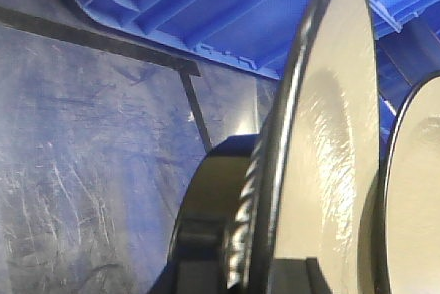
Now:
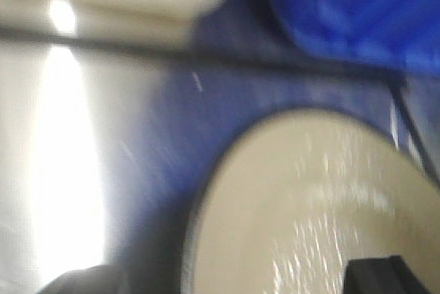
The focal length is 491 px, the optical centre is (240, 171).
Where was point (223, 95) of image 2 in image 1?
[5, 52]
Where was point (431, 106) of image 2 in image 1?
[217, 90]
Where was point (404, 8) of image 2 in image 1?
[182, 2]
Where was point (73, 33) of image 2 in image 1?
out of view
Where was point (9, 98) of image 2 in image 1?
out of view
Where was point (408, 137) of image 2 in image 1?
[190, 112]
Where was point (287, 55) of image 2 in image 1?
[78, 26]
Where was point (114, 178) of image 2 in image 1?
out of view
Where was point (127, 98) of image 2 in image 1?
out of view
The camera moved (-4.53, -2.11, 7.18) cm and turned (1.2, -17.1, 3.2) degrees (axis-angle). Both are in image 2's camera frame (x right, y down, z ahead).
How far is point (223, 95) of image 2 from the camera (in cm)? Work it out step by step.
Match in image 1: (5, 52)
Lens distortion: small
Without the rotation = (5, 52) rotated by (-1.2, 17.1, -3.2) degrees = (162, 81)
Parallax in x = 162 - 223 = -61 px
Pixels from centre = 162 - 240 = -78 px
Depth = (focal length × move right - pixels from centre × move ahead) / parallax = (491 × (-4.53) - (-78) × 7.18) / (-61) = (-2224.23 - (-560.04)) / (-61) = -1664.19 / (-61) = 27.3 cm
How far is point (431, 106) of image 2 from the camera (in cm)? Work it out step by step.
Match in image 1: (217, 90)
Lens distortion: small
Without the rotation = (217, 90) rotated by (-1.2, 17.1, -3.2) degrees = (362, 96)
Parallax in x = 362 - 431 = -69 px
Pixels from centre = 362 - 240 = 122 px
Depth = (focal length × move right - pixels from centre × move ahead) / parallax = (491 × (-4.53) - 122 × 7.18) / (-69) = (-2224.23 - 875.96) / (-69) = -3100.19 / (-69) = 44.9 cm
